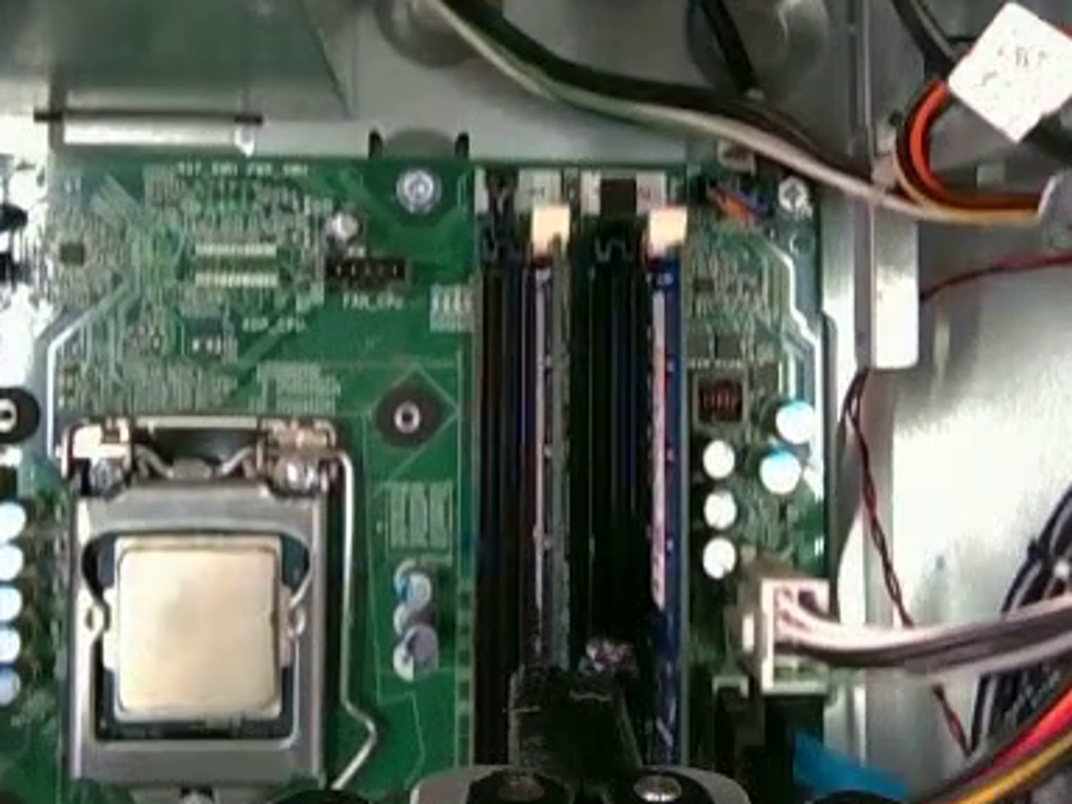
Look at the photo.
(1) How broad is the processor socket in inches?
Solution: It measures about 1.2 in.
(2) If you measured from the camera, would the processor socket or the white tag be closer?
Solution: The white tag.
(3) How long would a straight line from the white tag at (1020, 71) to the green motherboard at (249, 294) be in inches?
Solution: Straight line: 5.4 in.
